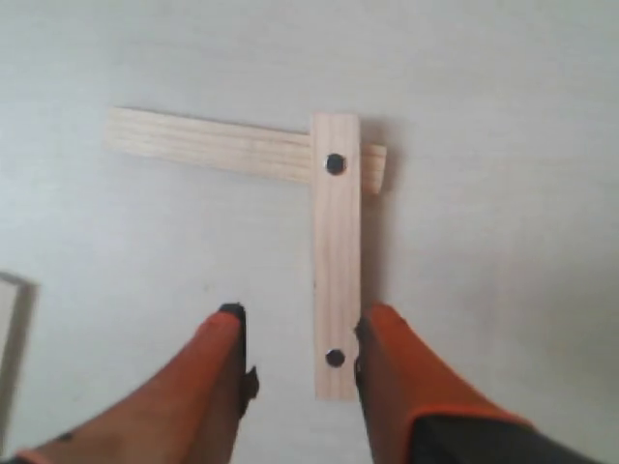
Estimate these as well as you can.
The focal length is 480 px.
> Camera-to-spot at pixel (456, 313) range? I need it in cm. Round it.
18 cm.
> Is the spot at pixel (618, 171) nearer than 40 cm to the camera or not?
Yes.
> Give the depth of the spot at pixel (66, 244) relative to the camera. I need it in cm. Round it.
20 cm.
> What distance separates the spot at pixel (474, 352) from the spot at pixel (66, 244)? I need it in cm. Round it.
17 cm.
